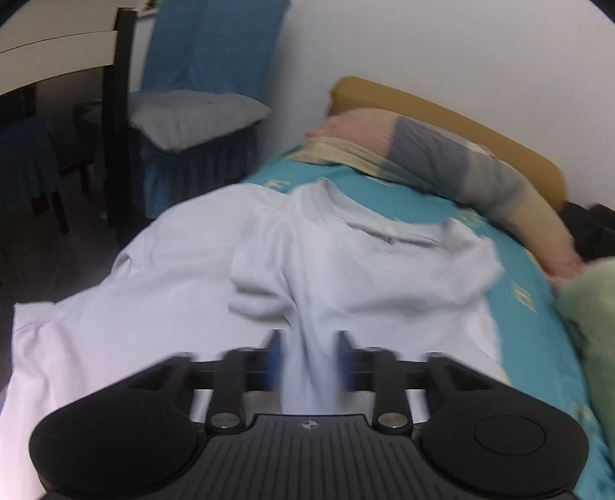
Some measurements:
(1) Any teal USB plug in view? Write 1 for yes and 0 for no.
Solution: 0
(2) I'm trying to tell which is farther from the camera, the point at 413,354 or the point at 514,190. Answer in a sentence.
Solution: The point at 514,190 is further.
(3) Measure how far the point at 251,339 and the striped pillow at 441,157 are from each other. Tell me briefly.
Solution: Best guess: 46.6 centimetres.
